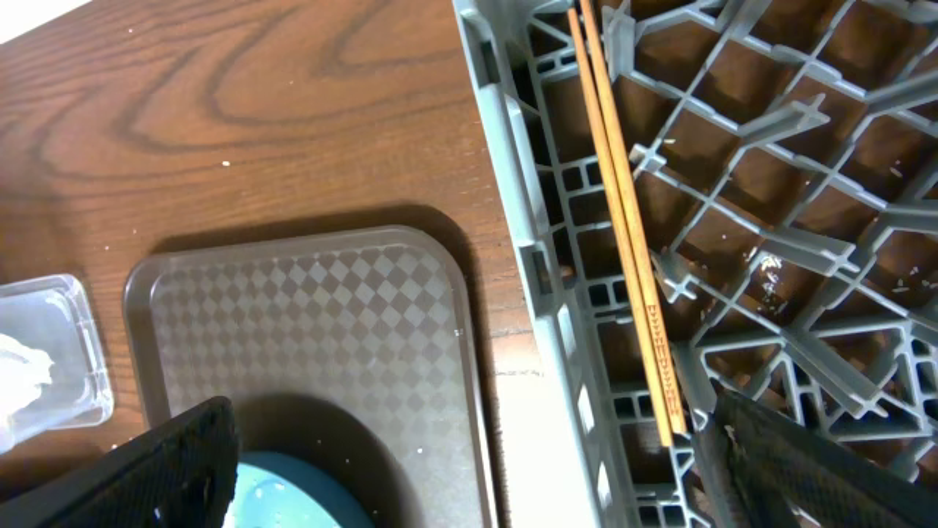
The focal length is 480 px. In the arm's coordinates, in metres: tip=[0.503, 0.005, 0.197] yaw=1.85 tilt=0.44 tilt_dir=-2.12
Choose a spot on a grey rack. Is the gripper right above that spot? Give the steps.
Grey rack: pixel (868, 401)
Where the gripper would land: (543, 320)
Error right in the picture ≈ 0.116 m
Error up in the picture ≈ -0.022 m
Picture right, in the arm's axes = (cos(yaw), sin(yaw)) = (cos(1.85), sin(1.85)) = (-0.276, 0.961)
Picture up, in the arm's axes = (-sin(yaw), cos(yaw)) = (-0.961, -0.276)
Move = error right × picture right + error up × picture up = 0.116 × (-0.276, 0.961) + (-0.022) × (-0.961, -0.276) = (-0.011, 0.118) m
Goal = tip + move = (0.503, 0.005) + (-0.011, 0.118) = (0.492, 0.123) m
Distance to move = √((-0.011)² + 0.118²) = 0.119 m
Lined up (within 0.02 m)? 0.119 ≥ 0.02, so no
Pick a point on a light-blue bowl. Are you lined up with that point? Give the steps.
Light-blue bowl: pixel (314, 499)
Where the gripper would land: (543, 320)
Error right in the picture ≈ -0.153 m
Error up in the picture ≈ -0.143 m
Picture right, in the arm's axes = (cos(yaw), sin(yaw)) = (cos(1.85), sin(1.85)) = (-0.276, 0.961)
Picture up, in the arm's axes = (-sin(yaw), cos(yaw)) = (-0.961, -0.276)
Move = error right × picture right + error up × picture up = -0.153 × (-0.276, 0.961) + (-0.143) × (-0.961, -0.276) = (0.180, -0.108) m
Goal = tip + move = (0.503, 0.005) + (0.180, -0.108) = (0.683, -0.103) m
Distance to move = √(0.180² + (-0.108)²) = 0.210 m
Lined up (within 0.02 m)? 0.210 ≥ 0.02, so no
